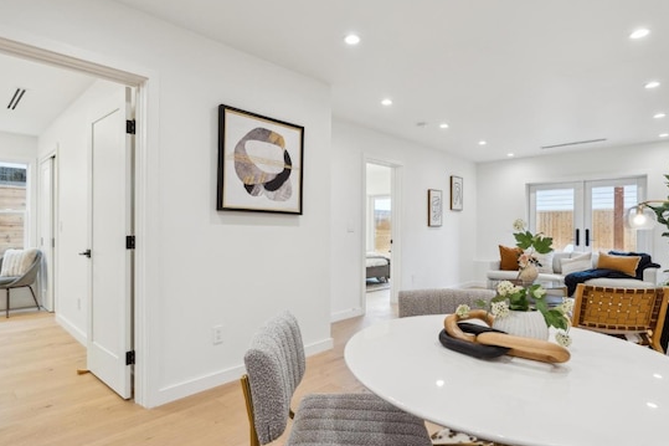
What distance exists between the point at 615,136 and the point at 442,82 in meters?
3.42

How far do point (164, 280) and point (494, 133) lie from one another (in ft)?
15.0

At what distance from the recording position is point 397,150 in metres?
5.57

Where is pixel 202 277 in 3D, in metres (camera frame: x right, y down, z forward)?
(-0.89, 0.37, 2.66)

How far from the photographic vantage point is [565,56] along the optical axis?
9.34 feet

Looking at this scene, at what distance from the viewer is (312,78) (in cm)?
337

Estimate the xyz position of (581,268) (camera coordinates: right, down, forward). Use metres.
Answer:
(3.63, 0.68, 5.49)

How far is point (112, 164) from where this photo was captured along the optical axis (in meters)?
2.74

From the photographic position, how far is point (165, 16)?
247 centimetres

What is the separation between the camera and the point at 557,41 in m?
2.62

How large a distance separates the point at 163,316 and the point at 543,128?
191 inches

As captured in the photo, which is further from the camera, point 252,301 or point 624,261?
point 624,261

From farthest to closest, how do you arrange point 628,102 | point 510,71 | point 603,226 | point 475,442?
point 603,226 > point 628,102 > point 510,71 > point 475,442

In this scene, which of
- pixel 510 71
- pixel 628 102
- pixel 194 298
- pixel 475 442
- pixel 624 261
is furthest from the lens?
pixel 624 261

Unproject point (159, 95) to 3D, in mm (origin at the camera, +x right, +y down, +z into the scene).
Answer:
(-1080, -790, 2484)

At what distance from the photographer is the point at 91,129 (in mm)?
3130

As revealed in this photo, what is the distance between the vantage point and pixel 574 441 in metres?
0.72

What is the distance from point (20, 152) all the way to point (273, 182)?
4.47m

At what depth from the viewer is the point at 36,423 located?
89.6 inches

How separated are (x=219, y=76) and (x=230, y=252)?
1.24m

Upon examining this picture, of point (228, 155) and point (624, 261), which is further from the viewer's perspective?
point (624, 261)

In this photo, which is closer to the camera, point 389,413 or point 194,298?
point 389,413

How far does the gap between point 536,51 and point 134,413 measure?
142 inches
